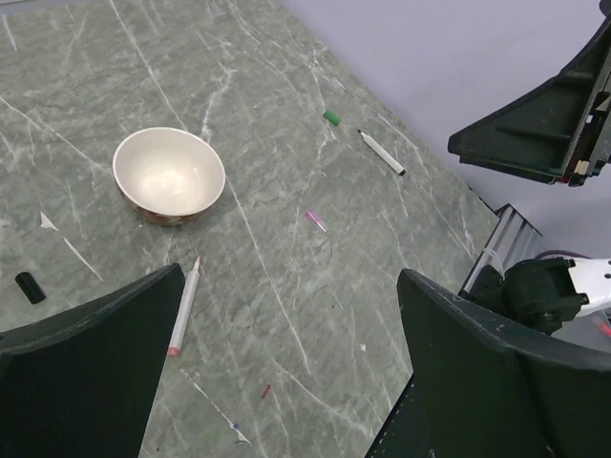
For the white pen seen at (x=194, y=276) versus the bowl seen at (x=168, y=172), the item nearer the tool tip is the white pen.
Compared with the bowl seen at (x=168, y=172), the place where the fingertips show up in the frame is lower.
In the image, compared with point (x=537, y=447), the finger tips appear higher.
